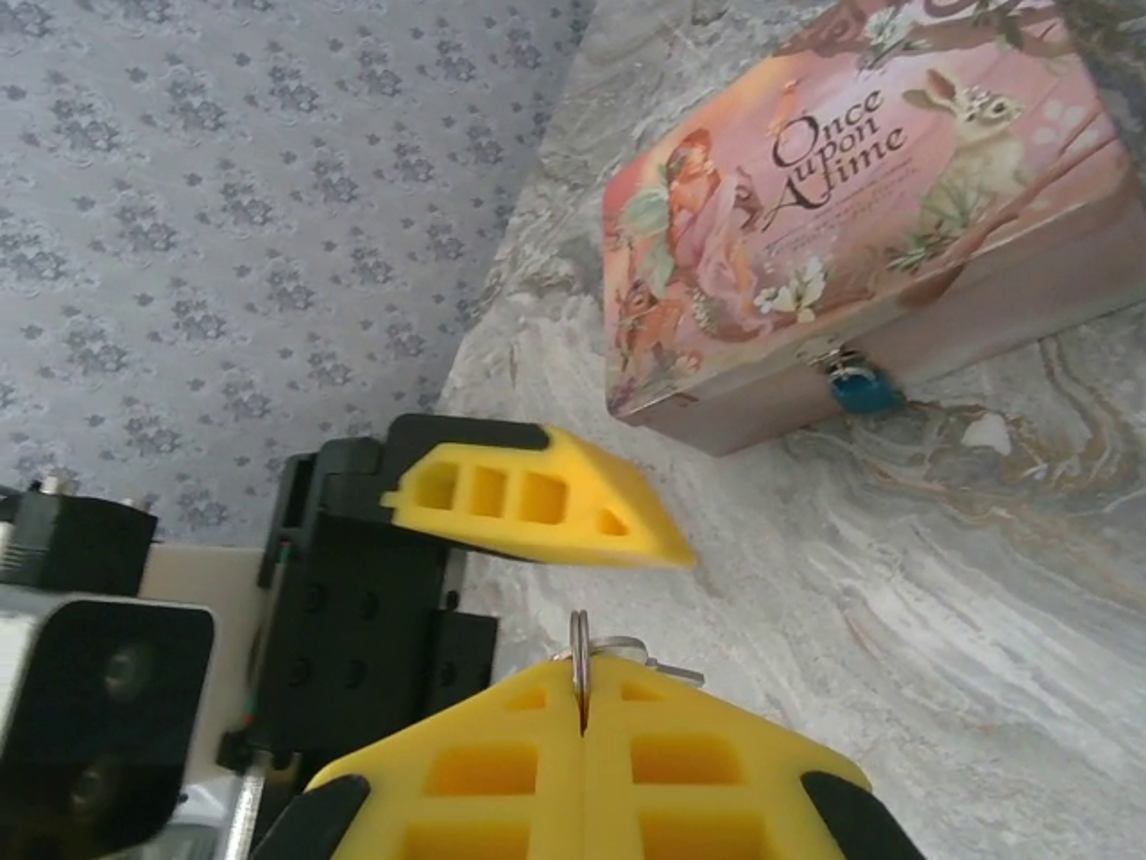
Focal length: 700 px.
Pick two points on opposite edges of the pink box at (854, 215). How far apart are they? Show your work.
True size ≈ 18.9 cm
Endpoints: (790, 42), (917, 382)
Apparent size = √((917 - 790)² + (382 - 42)²) = 363 px
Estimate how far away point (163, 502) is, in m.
0.641
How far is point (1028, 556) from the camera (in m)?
0.292
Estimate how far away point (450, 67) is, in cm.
70.7
